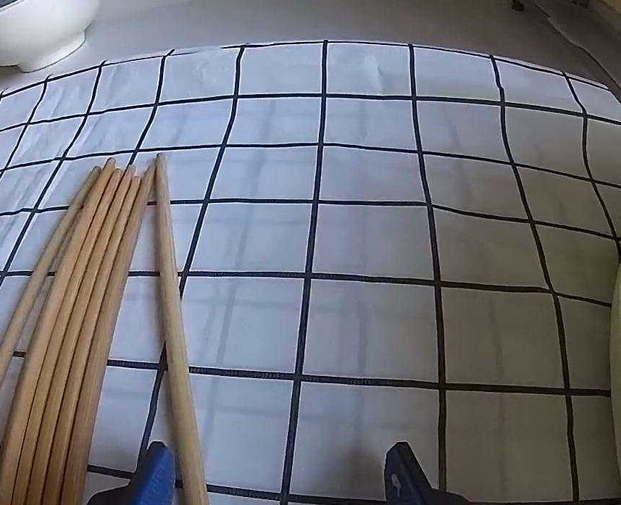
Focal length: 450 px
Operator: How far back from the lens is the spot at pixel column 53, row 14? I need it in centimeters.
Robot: Measured from the camera, the spot at pixel column 53, row 14 is 27.4 cm away.
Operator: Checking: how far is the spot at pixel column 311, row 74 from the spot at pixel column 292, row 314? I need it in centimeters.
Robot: From the spot at pixel column 311, row 74 to the spot at pixel column 292, row 314 it is 14.2 cm.
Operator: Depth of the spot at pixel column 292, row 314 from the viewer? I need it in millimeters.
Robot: Along the camera's viewing axis, the spot at pixel column 292, row 314 is 152 mm out.
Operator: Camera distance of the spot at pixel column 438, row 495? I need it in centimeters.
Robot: The distance between the lens and the spot at pixel column 438, row 495 is 8.4 cm.
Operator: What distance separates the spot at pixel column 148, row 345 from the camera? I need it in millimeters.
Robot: Looking through the camera, the spot at pixel column 148, row 345 is about 146 mm away.
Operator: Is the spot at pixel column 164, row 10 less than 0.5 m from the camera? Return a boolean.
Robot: True
